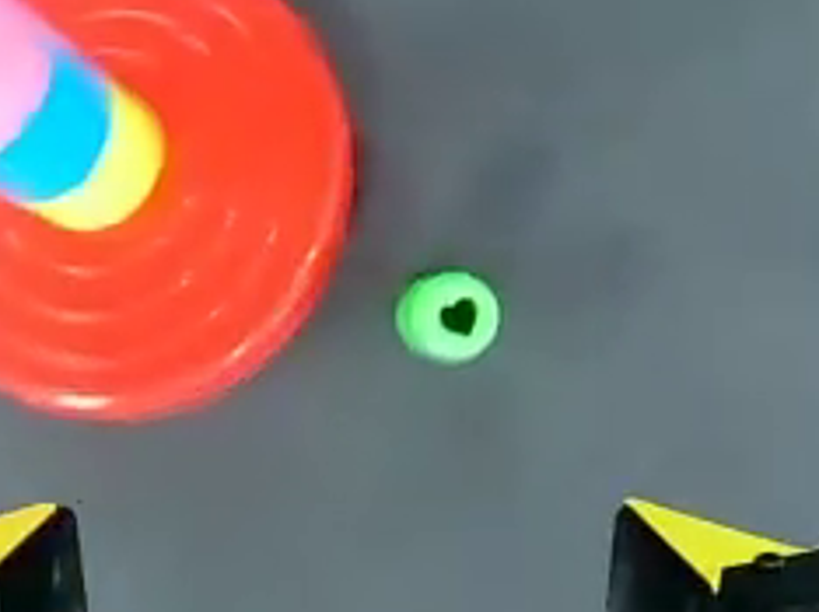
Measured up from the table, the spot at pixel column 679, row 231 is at 0.0 inches.
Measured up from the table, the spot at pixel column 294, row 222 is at 0.8 inches.
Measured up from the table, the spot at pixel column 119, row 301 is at 0.9 inches.
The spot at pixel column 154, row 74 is 0.9 inches above the table.
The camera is 10.3 inches above the table.
